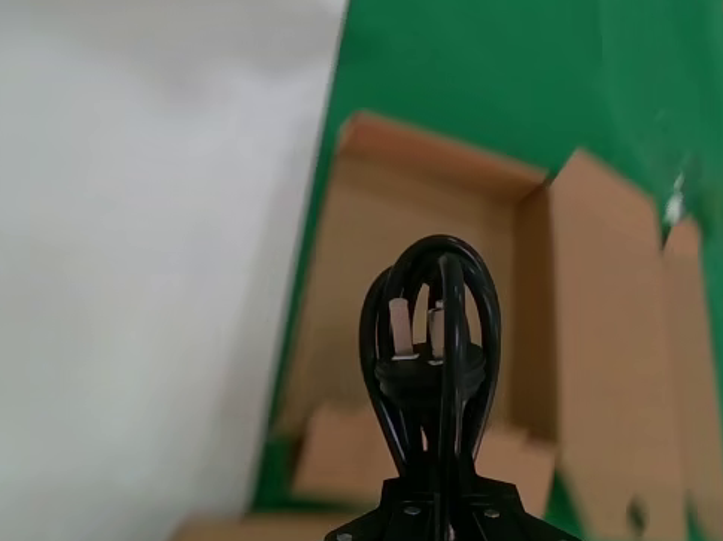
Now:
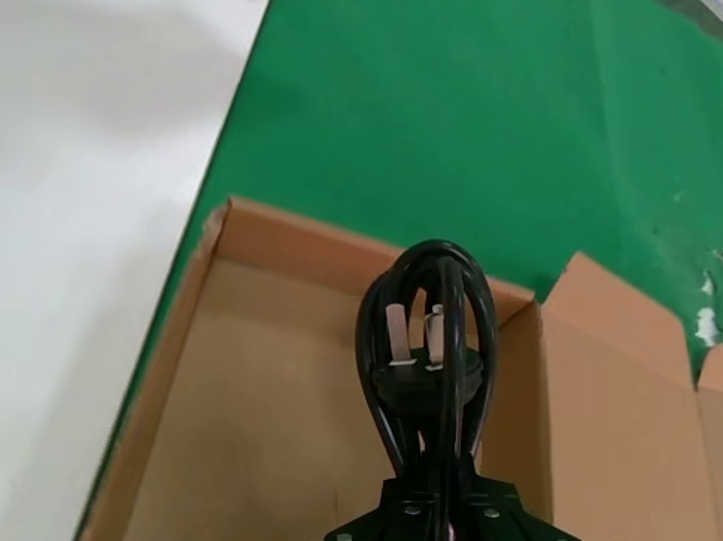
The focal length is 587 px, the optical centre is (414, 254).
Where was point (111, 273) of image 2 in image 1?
[281, 161]
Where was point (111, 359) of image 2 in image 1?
[289, 211]
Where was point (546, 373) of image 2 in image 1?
[554, 224]
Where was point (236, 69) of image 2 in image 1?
[337, 25]
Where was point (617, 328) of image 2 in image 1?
[604, 203]
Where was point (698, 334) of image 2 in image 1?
[668, 212]
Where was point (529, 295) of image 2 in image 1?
[540, 179]
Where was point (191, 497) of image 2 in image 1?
[341, 291]
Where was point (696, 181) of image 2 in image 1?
[675, 103]
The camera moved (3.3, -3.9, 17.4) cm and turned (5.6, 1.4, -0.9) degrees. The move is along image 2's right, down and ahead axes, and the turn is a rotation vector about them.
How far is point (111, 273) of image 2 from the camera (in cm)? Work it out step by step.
In image 1: (281, 161)
Lens distortion: small
With the camera's turn undone = (281, 161) rotated by (-5.6, -1.4, 0.9) degrees = (268, 217)
Shift in x = 268 - 111 = 157 px
Pixels from centre = 268 - 414 = -146 px
Depth = (focal length * move right - pixels from centre * move ahead) / shift = (587 * 3.3 - (-146) * 17.4) / 157 = (1937.1 - (-2540.4)) / 157 = 4477.5 / 157 = 28.5 cm
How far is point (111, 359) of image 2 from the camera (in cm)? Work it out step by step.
In image 1: (289, 211)
Lens distortion: small
With the camera's turn undone = (289, 211) rotated by (-5.6, -1.4, 0.9) degrees = (274, 266)
Shift in x = 274 - 111 = 163 px
Pixels from centre = 274 - 414 = -140 px
Depth = (focal length * move right - pixels from centre * move ahead) / shift = (587 * 3.3 - (-140) * 17.4) / 163 = (1937.1 - (-2436)) / 163 = 4373.1 / 163 = 26.8 cm
